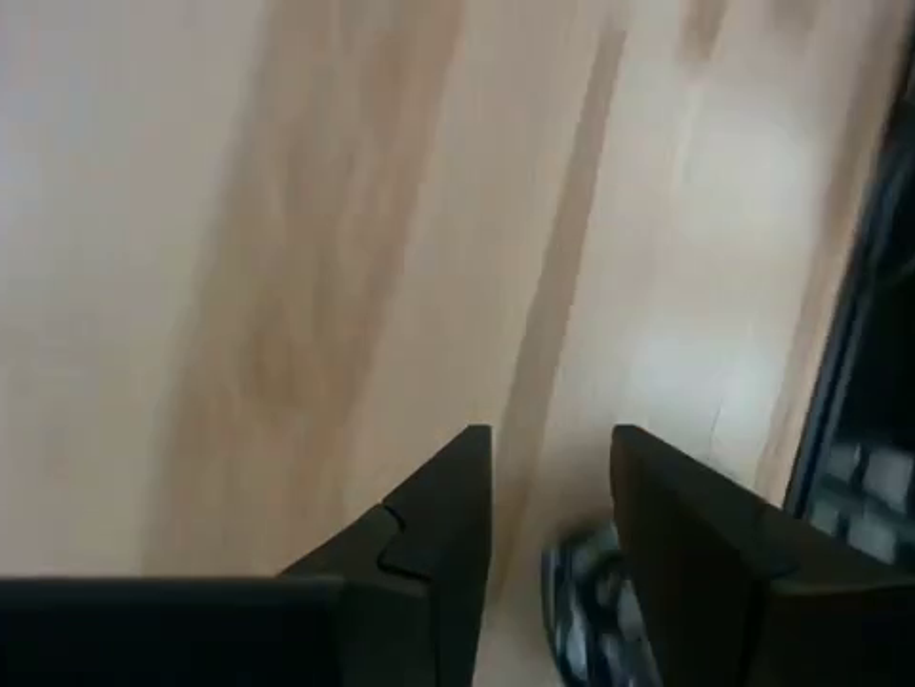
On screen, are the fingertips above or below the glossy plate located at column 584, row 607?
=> above
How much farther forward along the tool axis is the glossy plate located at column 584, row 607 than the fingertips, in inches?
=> 2.1 inches
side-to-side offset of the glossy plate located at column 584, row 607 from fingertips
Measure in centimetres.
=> 1.6 centimetres to the right
